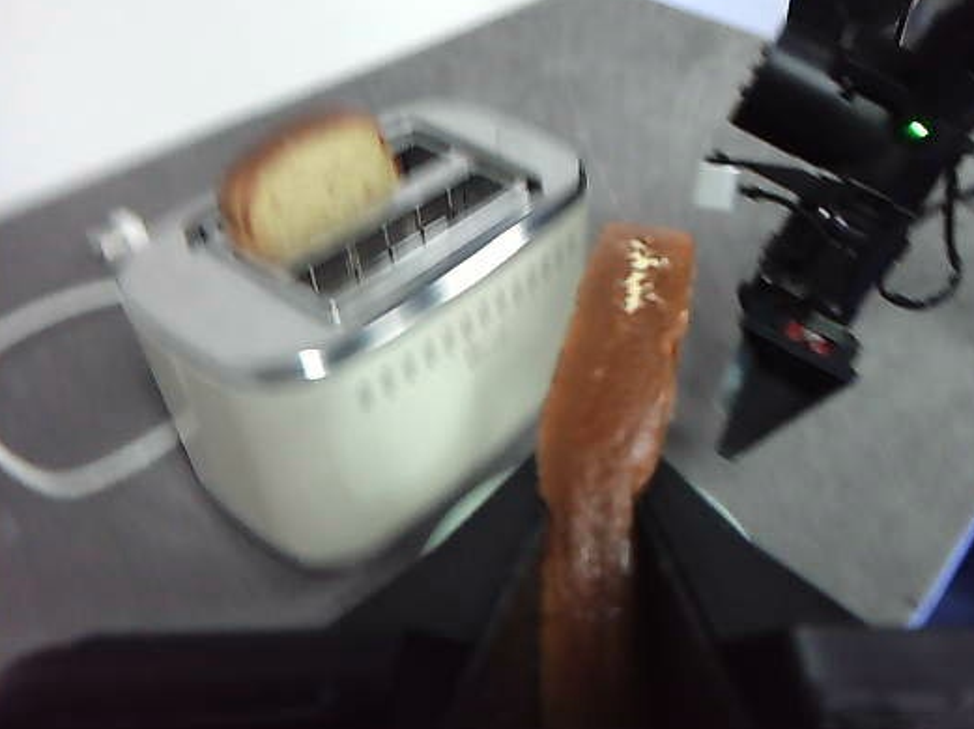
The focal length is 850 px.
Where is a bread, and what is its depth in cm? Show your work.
Location: (320, 172)
Opposite edges: (226, 231), (382, 139)
Span in the image = sqrt((382 - 226)**2 + (231 - 139)**2) = 181 px
Actual span ~ 9.8 cm
Depth = focal length * actual span / span in the image = 850 * 9.8 / 181 = 46.0 cm
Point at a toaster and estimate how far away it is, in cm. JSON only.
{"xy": [341, 387], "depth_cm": 39.4}
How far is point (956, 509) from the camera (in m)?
0.551
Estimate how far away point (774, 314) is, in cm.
45.3
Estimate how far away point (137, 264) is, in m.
0.427
